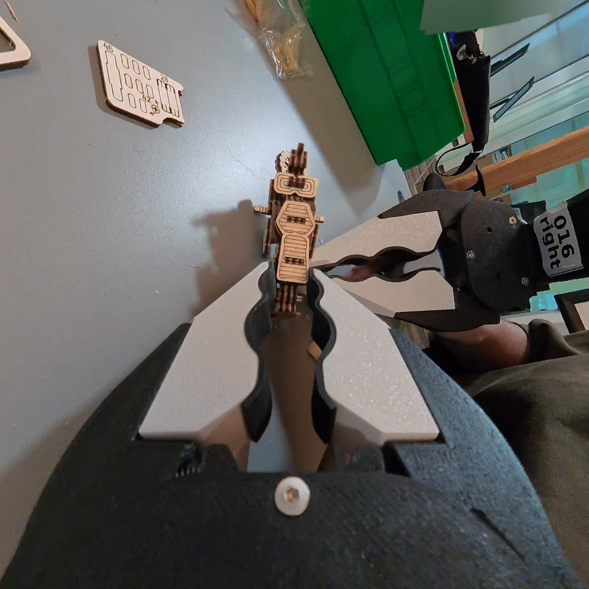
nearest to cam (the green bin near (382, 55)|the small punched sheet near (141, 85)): the small punched sheet
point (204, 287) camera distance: 13.6 cm
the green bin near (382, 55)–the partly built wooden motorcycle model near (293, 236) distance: 28.2 cm
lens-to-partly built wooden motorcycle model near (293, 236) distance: 14.0 cm
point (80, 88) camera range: 11.2 cm
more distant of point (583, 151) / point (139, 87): point (583, 151)
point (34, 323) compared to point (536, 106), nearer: point (34, 323)
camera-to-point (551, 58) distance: 467.5 cm
